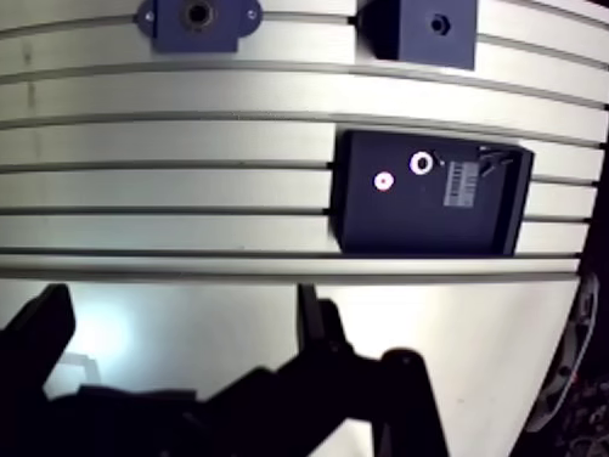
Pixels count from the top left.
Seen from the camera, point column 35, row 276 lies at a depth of eighteen inches.
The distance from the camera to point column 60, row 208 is eighteen inches.
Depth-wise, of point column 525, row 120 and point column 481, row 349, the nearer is point column 525, row 120.
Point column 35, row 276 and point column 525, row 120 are twenty-three inches apart.
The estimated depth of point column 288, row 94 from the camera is seventeen inches.
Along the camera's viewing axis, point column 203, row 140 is eighteen inches out.
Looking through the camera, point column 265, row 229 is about nineteen inches away.
